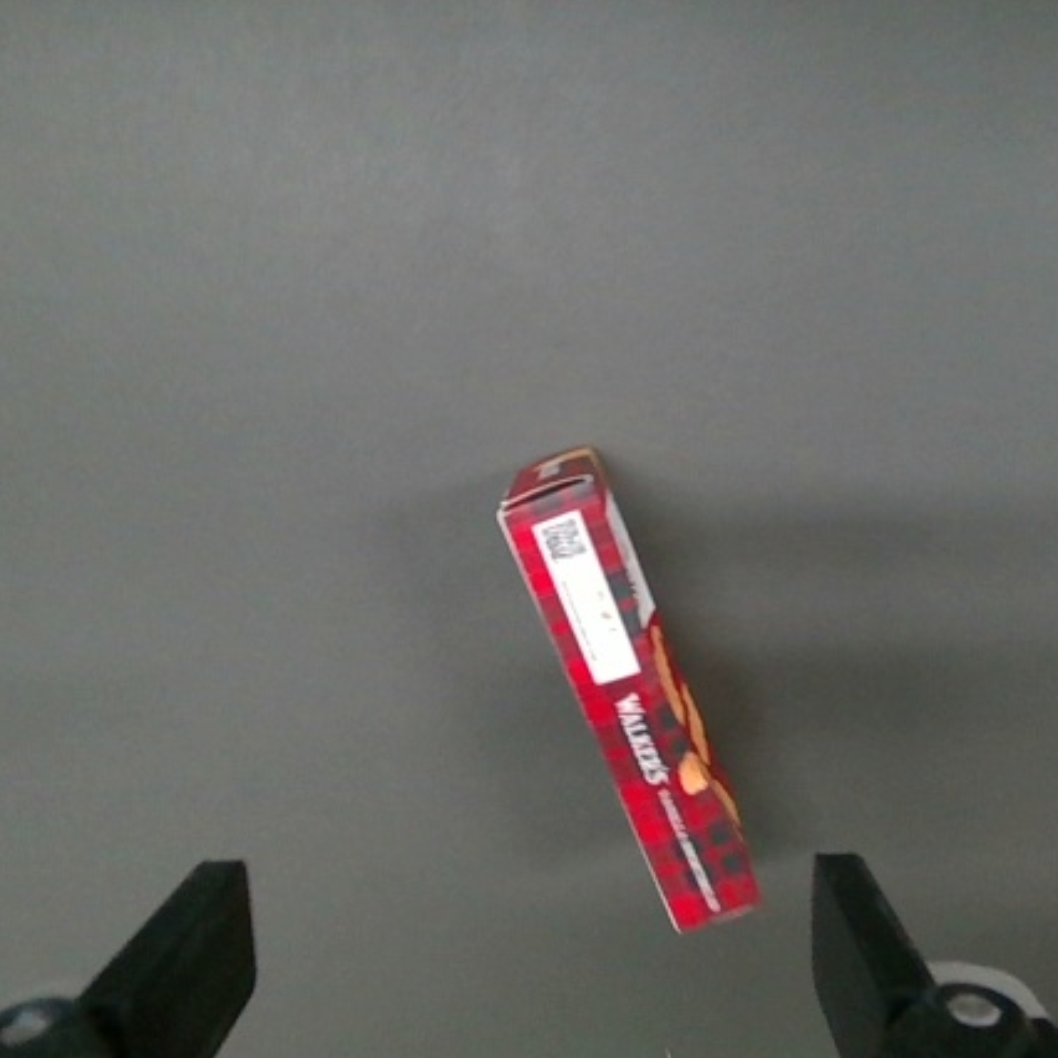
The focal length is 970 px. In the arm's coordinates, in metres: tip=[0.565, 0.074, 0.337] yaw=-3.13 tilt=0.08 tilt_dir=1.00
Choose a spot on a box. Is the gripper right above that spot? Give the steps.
Box: at (565, 527)
Going straight down, the gripper lands at: (587, 548)
Error right in the image ≈ -0.009 m
Error up in the image ≈ 0.009 m
Image right, in the arm's axes = (cos(yaw), sin(yaw)) = (cos(-3.13), sin(-3.13)) = (-1.000, -0.012)
Image up, in the arm's axes = (-sin(yaw), cos(yaw)) = (0.012, -1.000)
Move = error right · image right + error up · image up = -0.009 · (-1.000, -0.012) + 0.009 · (0.012, -1.000) = (0.009, -0.009) m
Target = tip + move = (0.565, 0.074) + (0.009, -0.009) = (0.574, 0.065) m
Length of the move = √(0.009² + (-0.009)²) = 0.013 m
Lined up (within 0.02 m)? 0.013 < 0.02, so yes
